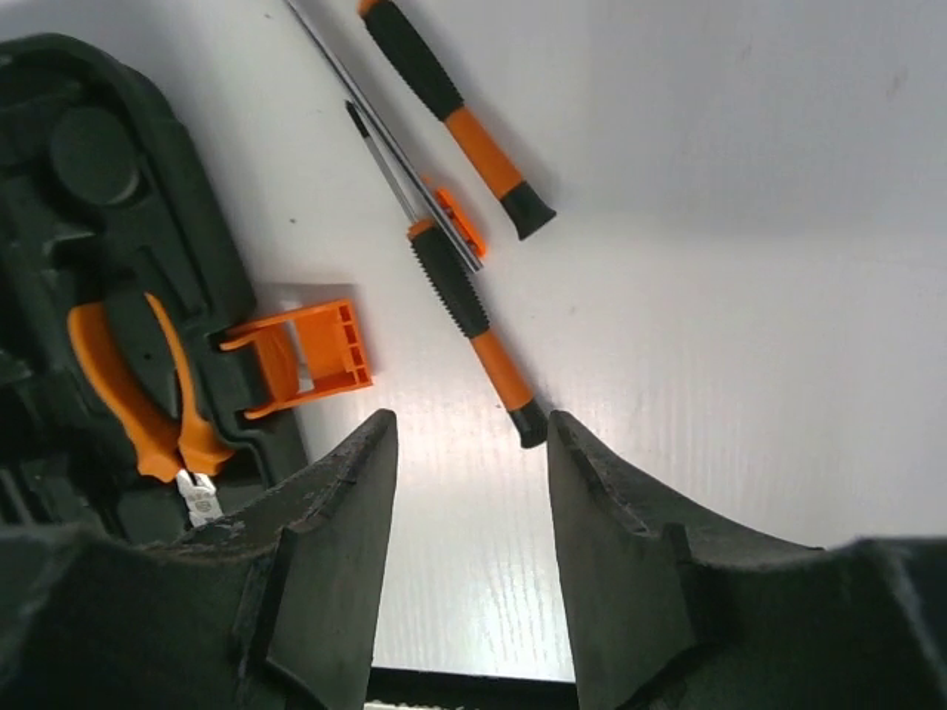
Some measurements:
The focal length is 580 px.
- For someone standing in front of the camera and facing it, is the orange latch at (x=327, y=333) to their right or left?
- right
- Would the orange latch survive a crop that discards everything to the right of the gripper?
- yes
